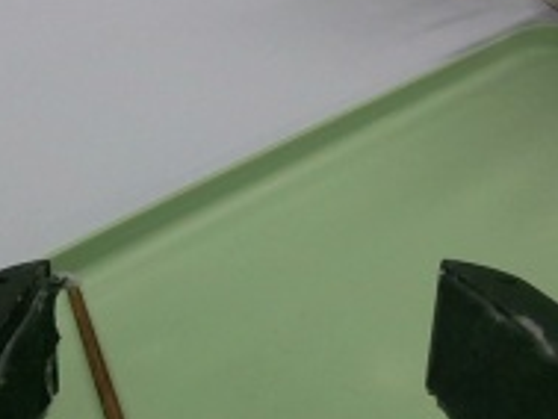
Find which of the spot at pixel (314,399) and the spot at pixel (541,272) lies farther from the camera. Use a full sentence.

Between the spot at pixel (541,272) and the spot at pixel (314,399), the one that lies farther from the camera is the spot at pixel (541,272).

Say which is nearer to the lens: the spot at pixel (93,411) or the spot at pixel (93,255). Use a full sentence.

From the camera's viewpoint, the closer of the spot at pixel (93,411) and the spot at pixel (93,255) is the spot at pixel (93,411).

Tell me how far into the scene the spot at pixel (172,140) sits, measured from the camera. Use a full sentence.

Looking through the camera, the spot at pixel (172,140) is about 11.7 inches away.

Estimate the camera's range to the spot at pixel (346,51). Use a full sentence.

From the lens, the spot at pixel (346,51) is about 13.5 inches away.

